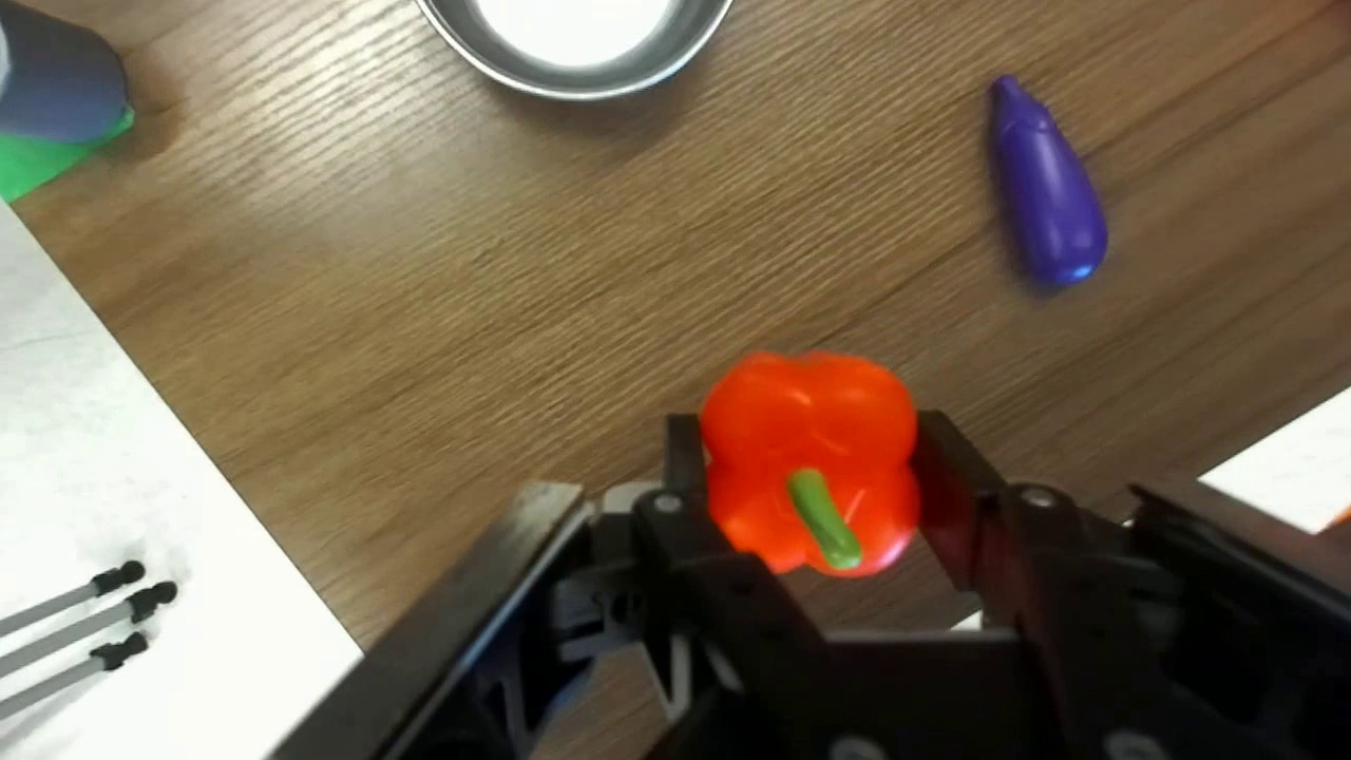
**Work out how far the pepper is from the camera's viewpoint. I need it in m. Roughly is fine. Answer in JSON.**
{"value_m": 0.15}

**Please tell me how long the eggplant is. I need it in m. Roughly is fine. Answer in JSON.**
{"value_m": 0.09}

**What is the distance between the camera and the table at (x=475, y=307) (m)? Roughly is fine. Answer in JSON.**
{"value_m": 0.32}

